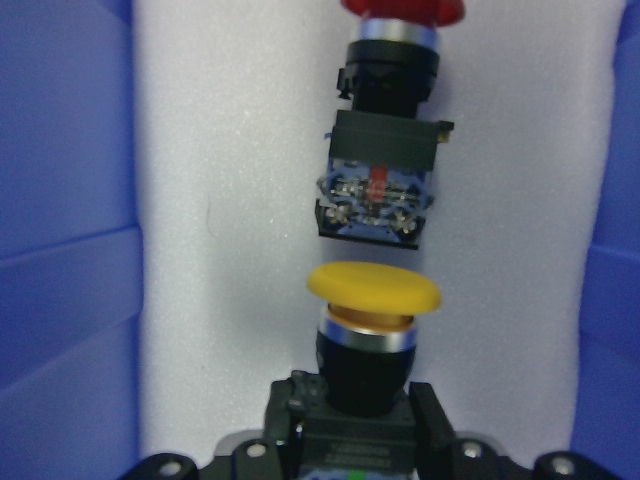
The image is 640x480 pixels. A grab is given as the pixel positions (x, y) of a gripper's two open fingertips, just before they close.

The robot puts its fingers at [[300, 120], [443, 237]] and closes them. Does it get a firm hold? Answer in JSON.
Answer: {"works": true}

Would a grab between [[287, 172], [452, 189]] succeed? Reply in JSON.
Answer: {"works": true}

